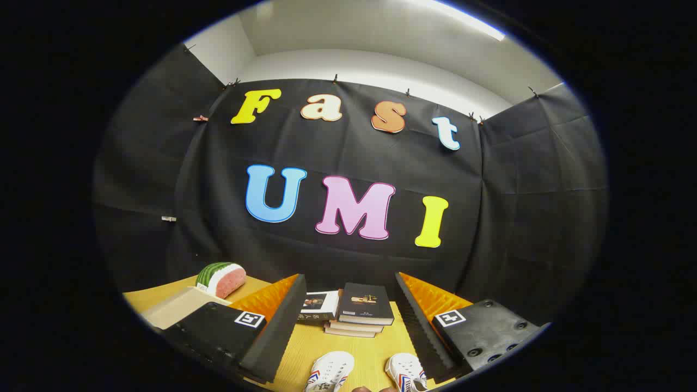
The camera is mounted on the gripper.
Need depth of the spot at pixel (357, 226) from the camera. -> 0.864 metres
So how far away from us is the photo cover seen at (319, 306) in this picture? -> 0.454 metres
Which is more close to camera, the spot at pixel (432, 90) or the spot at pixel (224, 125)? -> The spot at pixel (224, 125)
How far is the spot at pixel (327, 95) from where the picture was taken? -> 0.937 metres
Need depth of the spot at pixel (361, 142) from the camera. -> 0.920 metres
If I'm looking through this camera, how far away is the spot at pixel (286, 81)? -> 0.920 metres
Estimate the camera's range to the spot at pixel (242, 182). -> 0.827 metres
